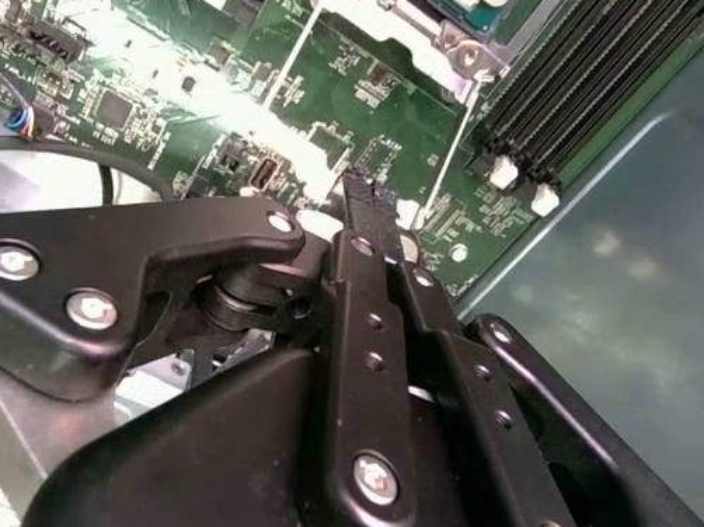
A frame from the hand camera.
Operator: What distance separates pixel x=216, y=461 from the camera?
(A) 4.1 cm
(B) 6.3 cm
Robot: (B)
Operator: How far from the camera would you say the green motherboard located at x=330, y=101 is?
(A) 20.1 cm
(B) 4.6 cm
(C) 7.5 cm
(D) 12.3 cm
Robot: (A)
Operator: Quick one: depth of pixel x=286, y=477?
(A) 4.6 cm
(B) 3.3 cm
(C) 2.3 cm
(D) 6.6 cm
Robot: (D)
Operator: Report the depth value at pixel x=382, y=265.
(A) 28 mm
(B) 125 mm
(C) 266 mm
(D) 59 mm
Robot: (B)
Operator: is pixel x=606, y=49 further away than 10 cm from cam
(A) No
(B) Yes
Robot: (B)
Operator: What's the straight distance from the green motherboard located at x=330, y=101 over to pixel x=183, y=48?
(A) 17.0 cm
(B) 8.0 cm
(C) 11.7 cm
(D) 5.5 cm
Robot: (D)
